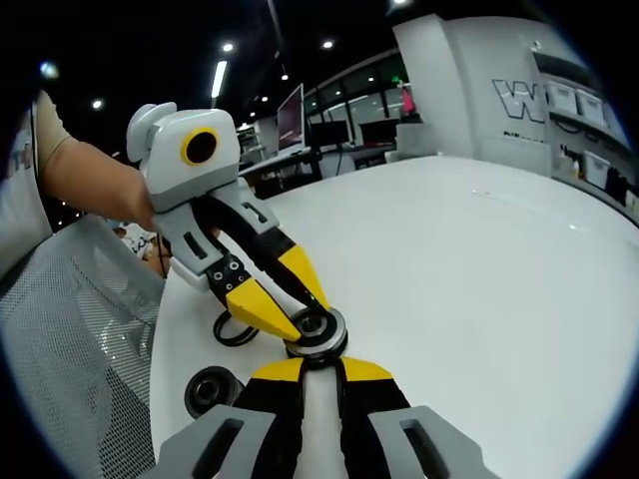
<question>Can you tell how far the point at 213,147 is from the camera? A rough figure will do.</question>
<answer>0.12 m.</answer>
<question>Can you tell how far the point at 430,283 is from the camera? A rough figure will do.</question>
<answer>0.16 m.</answer>
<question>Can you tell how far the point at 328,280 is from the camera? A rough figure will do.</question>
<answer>0.20 m.</answer>
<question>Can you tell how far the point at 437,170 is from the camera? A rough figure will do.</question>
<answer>0.57 m.</answer>
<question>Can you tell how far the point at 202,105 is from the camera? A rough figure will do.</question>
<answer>2.71 m.</answer>
